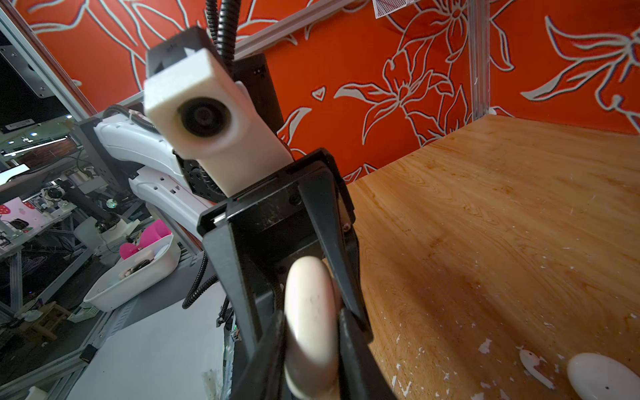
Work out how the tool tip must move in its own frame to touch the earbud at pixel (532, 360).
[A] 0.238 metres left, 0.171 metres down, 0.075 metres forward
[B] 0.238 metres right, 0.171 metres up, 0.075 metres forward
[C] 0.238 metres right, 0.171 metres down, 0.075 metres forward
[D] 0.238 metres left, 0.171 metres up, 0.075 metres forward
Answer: C
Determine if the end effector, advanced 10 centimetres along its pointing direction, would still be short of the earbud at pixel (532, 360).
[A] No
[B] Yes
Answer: A
